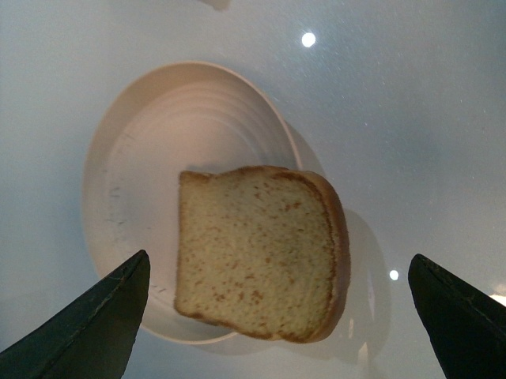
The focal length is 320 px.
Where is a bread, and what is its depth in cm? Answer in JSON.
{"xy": [264, 256], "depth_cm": 19.1}
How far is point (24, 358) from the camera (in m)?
0.059
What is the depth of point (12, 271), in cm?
40.7
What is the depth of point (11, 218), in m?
0.412
